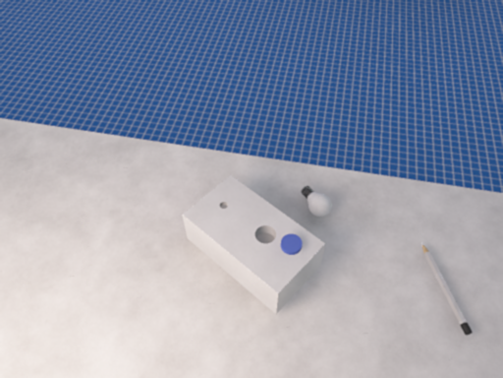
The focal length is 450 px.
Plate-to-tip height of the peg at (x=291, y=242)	0.7cm
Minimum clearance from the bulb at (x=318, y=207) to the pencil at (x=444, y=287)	14.1cm
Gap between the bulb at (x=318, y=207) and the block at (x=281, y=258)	5.8cm
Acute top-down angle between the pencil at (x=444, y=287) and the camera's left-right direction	78 deg
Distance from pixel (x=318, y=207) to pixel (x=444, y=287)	20.6cm
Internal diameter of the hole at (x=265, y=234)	2.9cm
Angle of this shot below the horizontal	52 deg
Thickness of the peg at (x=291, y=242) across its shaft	2.8cm
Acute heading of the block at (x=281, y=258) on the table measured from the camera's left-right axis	43 deg
